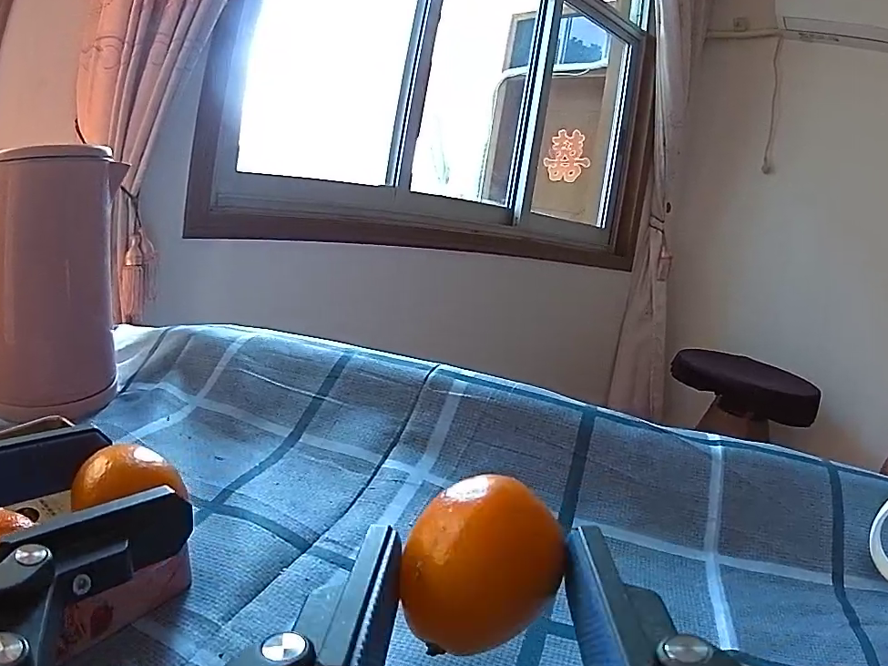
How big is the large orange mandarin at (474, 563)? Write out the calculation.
True size ≈ 3.3 cm
Edges: (423, 512), (531, 620)
Size in the image = sqrt((531 - 423)^2 + (620 - 512)^2) = 153 px
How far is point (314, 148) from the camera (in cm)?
131.5
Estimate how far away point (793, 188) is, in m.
2.036
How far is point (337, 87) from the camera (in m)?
1.287
